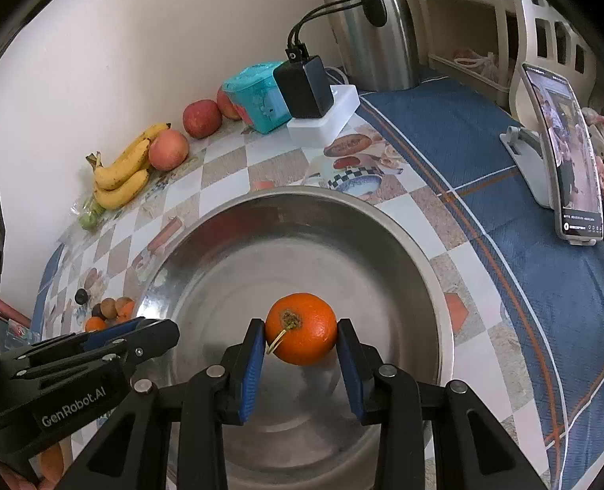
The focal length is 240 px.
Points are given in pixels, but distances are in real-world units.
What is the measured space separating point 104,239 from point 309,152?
0.39 meters

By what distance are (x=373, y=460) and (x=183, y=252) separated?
0.689ft

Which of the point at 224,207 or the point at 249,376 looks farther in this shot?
the point at 224,207

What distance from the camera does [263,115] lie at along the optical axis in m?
0.29

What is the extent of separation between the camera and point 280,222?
0.19 m

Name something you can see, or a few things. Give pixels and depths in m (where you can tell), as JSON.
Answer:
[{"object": "orange", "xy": [301, 333], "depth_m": 0.102}, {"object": "stand", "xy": [542, 179]}, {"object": "bowl", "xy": [299, 197], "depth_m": 0.179}]

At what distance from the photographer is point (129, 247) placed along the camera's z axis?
28.5cm

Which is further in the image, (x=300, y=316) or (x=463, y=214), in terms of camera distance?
(x=463, y=214)

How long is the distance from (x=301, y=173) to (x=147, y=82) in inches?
16.06

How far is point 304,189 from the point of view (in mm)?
179

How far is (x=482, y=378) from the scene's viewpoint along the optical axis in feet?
0.33

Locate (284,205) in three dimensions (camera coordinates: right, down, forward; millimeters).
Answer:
(-14, -31, 187)

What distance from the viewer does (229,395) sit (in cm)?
6.4

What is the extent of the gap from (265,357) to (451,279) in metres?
0.14

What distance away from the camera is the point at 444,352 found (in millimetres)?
93

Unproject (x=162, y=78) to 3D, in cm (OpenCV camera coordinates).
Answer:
(-27.0, -33.6, 33.5)

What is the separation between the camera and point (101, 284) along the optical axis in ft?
0.90

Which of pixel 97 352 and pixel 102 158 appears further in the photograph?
pixel 102 158
